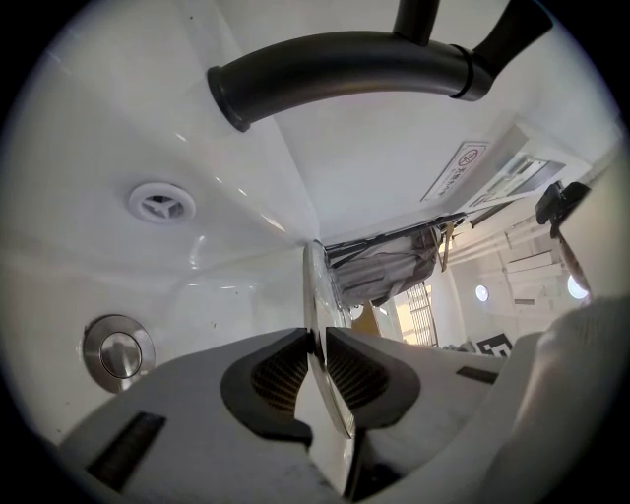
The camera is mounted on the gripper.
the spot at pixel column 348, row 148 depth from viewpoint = 0.193 m.
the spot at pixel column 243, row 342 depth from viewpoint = 0.075 m.
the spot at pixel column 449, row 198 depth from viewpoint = 0.443 m.
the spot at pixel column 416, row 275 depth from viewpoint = 0.768 m.
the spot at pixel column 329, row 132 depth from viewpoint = 0.160 m.
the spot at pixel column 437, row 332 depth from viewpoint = 3.600 m.
